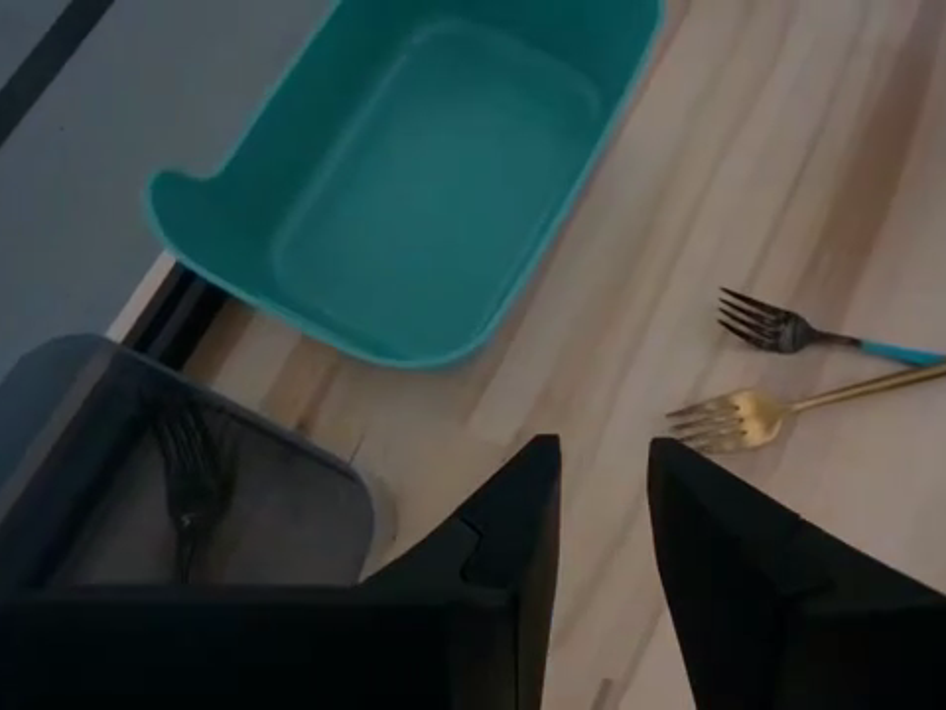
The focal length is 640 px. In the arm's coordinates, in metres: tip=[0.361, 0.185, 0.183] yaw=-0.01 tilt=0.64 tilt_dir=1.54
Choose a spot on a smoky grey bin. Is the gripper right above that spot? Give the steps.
Smoky grey bin: pixel (42, 474)
Going straight down, the gripper lands at: (576, 521)
Error right in the picture ≈ -0.208 m
Error up in the picture ≈ 0.014 m
Picture right, in the arm's axes = (cos(yaw), sin(yaw)) = (cos(-0.01), sin(-0.01)) = (1.000, -0.010)
Picture up, in the arm's axes = (-sin(yaw), cos(yaw)) = (0.010, 1.000)
Move = error right · picture right + error up · picture up = -0.208 · (1.000, -0.010) + 0.014 · (0.010, 1.000) = (-0.208, 0.016) m
New position = tip + move = (0.361, 0.185) + (-0.208, 0.016) = (0.153, 0.201) m
Distance to move = √((-0.208)² + 0.016²) = 0.209 m
Lined up (within 0.02 m)? 0.209 ≥ 0.02, so no
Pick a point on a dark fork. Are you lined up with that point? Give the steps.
Dark fork: pixel (190, 474)
Going straight down, the gripper lands at: (576, 521)
Error right in the picture ≈ -0.173 m
Error up in the picture ≈ 0.018 m
Picture right, in the arm's axes = (cos(yaw), sin(yaw)) = (cos(-0.01), sin(-0.01)) = (1.000, -0.010)
Picture up, in the arm's axes = (-sin(yaw), cos(yaw)) = (0.010, 1.000)
Move = error right · picture right + error up · picture up = -0.173 · (1.000, -0.010) + 0.018 · (0.010, 1.000) = (-0.173, 0.020) m
New position = tip + move = (0.361, 0.185) + (-0.173, 0.020) = (0.188, 0.205) m
Distance to move = √((-0.173)² + 0.020²) = 0.174 m
Lined up (within 0.02 m)? 0.174 ≥ 0.02, so no
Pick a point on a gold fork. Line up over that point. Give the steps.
Gold fork: pixel (810, 401)
Going straight down, the gripper lands at: (576, 521)
Error right in the picture ≈ 0.113 m
Error up in the picture ≈ 0.055 m
Picture right, in the arm's axes = (cos(yaw), sin(yaw)) = (cos(-0.01), sin(-0.01)) = (1.000, -0.010)
Picture up, in the arm's axes = (-sin(yaw), cos(yaw)) = (0.010, 1.000)
Move = error right · picture right + error up · picture up = 0.113 · (1.000, -0.010) + 0.055 · (0.010, 1.000) = (0.114, 0.054) m
New position = tip + move = (0.361, 0.185) + (0.114, 0.054) = (0.475, 0.239) m
Distance to move = √(0.114² + 0.054²) = 0.126 m
Lined up before the move (within 0.02 m)? 0.126 ≥ 0.02, so no
